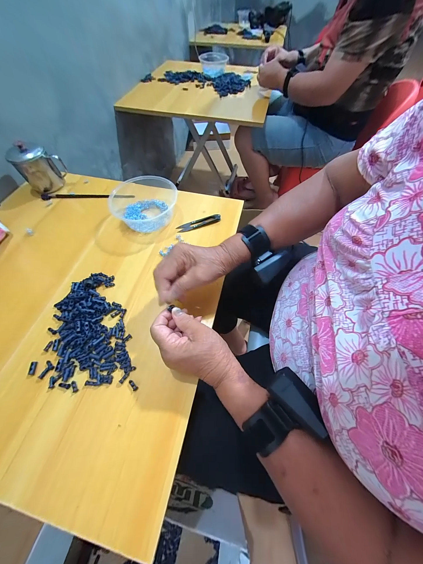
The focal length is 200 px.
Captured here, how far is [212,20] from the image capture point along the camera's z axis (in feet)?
4.460

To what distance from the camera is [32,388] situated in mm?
293

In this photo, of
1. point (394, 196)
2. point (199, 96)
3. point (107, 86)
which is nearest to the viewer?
point (394, 196)

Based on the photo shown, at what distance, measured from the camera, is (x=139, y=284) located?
378 mm

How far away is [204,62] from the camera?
90.7 centimetres

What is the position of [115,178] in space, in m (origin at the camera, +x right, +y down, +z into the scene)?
(-0.424, -0.460, 0.871)

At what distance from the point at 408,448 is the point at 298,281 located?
211 millimetres

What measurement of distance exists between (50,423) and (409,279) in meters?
0.442

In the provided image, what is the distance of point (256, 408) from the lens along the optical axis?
0.749 feet

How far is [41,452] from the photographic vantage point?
25.7 cm

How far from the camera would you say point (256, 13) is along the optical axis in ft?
4.549

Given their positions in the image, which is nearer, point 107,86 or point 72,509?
point 72,509

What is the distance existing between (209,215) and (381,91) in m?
0.799

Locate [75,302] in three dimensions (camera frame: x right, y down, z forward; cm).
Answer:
(-23.5, 3.6, 34.2)

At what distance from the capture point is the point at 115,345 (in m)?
0.320

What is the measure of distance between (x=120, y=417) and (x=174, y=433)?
3.10 inches

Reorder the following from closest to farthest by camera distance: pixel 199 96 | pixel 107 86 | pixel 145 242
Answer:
pixel 145 242 < pixel 107 86 < pixel 199 96

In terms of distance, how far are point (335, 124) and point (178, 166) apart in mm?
1054

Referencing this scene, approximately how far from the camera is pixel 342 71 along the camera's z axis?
620 millimetres

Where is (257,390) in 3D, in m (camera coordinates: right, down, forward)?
(0.056, 0.133, 0.242)

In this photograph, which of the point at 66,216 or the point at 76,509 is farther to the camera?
the point at 66,216

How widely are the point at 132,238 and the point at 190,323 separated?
0.848 ft
